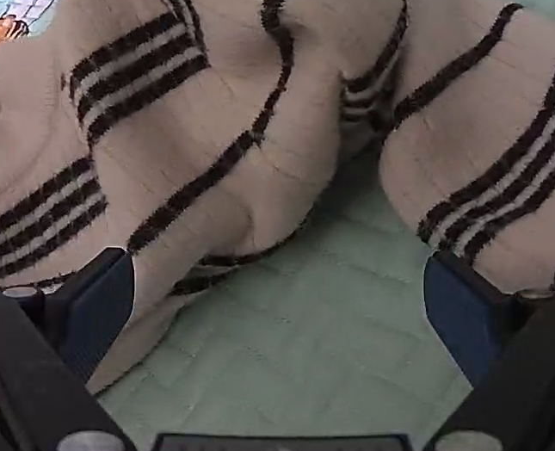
the spot at pixel (9,324) camera depth - 0.08 m
estimated 3D distance, the spot at pixel (488,195) to the spot at pixel (9,324) - 0.14 m
estimated depth of the spot at pixel (547,30) - 0.19 m
farther from viewpoint the spot at pixel (83,247) vs the spot at pixel (478,119) - the spot at pixel (83,247)
the spot at pixel (488,195) depth from viewpoint - 0.18 m
